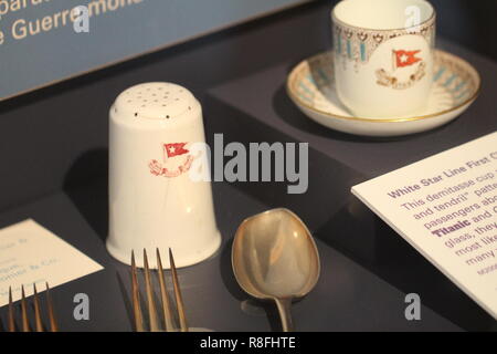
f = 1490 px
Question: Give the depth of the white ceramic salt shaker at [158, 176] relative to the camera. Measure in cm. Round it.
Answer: About 76 cm.

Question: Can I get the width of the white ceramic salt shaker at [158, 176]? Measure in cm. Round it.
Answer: About 5 cm.

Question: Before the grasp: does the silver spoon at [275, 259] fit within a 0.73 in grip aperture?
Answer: No.

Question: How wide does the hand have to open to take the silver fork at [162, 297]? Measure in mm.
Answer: About 24 mm.

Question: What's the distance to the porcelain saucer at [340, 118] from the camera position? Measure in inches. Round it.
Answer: About 31 in.

